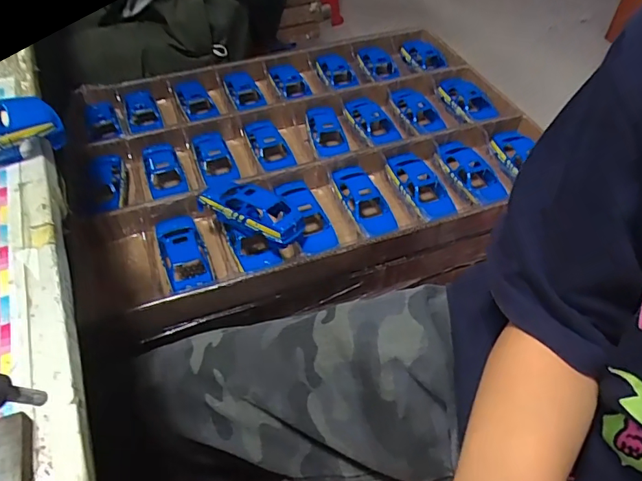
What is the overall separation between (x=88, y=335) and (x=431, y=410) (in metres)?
0.342

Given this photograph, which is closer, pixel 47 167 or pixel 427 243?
pixel 47 167

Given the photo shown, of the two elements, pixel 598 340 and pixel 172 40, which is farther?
pixel 172 40

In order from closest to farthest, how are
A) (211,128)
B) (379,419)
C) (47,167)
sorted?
(47,167) → (379,419) → (211,128)

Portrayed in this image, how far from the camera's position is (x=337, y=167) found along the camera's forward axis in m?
0.655

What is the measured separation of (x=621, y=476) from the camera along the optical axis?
0.960 ft

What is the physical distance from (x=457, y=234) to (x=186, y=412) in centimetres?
37.2

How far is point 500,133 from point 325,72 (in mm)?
330

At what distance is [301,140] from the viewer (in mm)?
750

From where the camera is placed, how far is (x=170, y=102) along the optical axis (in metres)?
0.774

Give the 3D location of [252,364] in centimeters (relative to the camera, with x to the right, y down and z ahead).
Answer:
(-6.4, 11.5, 45.0)

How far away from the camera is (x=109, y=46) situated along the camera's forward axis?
33.94 inches

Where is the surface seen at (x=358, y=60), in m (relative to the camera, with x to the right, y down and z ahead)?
(0.066, -0.316, 0.847)

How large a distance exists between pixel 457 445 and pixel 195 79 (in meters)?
0.650

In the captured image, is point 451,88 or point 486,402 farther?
point 451,88

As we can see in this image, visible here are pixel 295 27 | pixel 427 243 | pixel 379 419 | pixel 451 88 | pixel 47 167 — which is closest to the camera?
pixel 47 167

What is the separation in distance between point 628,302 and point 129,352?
45.0cm

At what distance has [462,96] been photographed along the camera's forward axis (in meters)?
0.768

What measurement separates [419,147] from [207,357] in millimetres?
406

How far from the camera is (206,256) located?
56.7cm

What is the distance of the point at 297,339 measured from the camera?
45.8 centimetres

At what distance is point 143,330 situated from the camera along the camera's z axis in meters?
0.512

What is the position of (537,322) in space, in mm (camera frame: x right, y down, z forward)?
(127, 48, 284)
